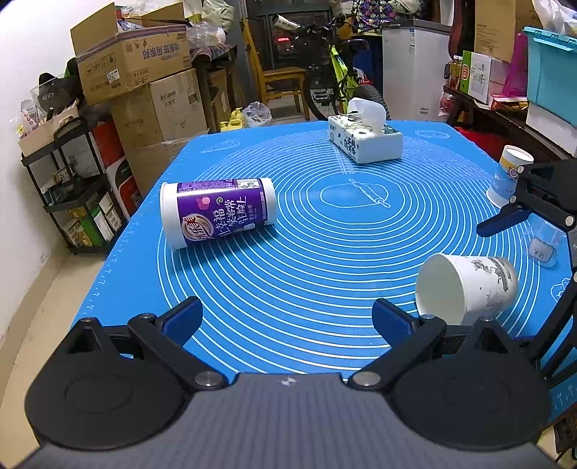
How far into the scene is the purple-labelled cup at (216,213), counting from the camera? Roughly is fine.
Looks like 0.27 m.
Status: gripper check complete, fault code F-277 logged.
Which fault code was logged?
The logged fault code is F-277.
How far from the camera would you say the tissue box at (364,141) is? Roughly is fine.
0.40 m from the camera.
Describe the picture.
A dark gripper faces a table with a blue patterned cover holding cups and a tissue box, with cardboard boxes and a bicycle in the background.
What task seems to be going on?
Handling cups on a table
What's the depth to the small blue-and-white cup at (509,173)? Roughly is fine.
0.28 m or so.
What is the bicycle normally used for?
Riding from place to place
